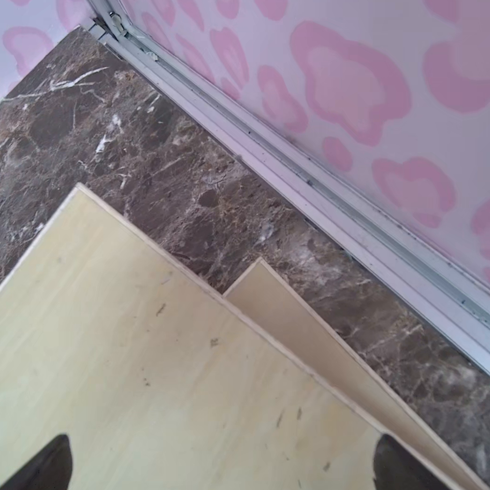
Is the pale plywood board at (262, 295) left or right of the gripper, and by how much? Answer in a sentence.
Measured left/right from the fingertips, the pale plywood board at (262, 295) sits 27 millimeters to the right.
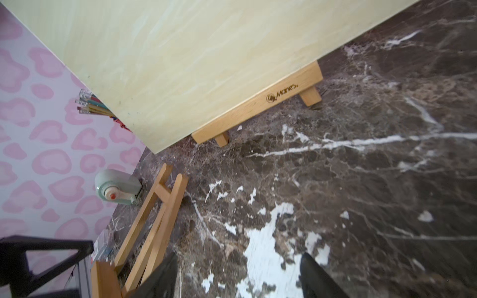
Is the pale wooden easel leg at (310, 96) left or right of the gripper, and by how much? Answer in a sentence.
Measured left/right from the fingertips, the pale wooden easel leg at (310, 96) sits 93 millimeters to the right.
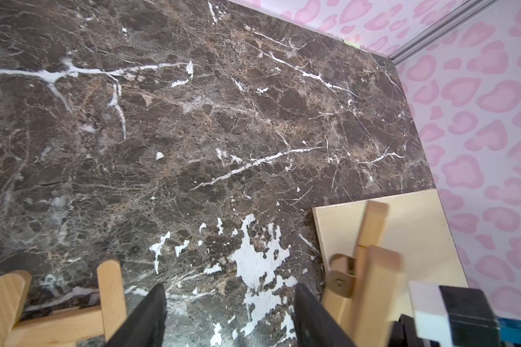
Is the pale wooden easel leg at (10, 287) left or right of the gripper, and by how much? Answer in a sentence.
Measured left/right from the fingertips, the pale wooden easel leg at (10, 287) sits 168 millimeters to the left.
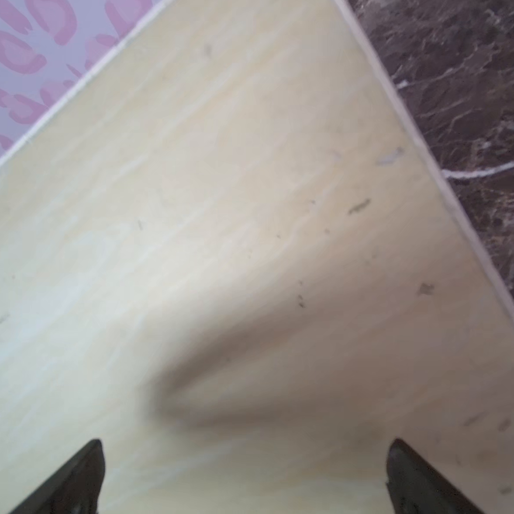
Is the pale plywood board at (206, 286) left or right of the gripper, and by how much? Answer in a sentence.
Measured left/right from the fingertips, the pale plywood board at (206, 286) sits 13 millimeters to the left.
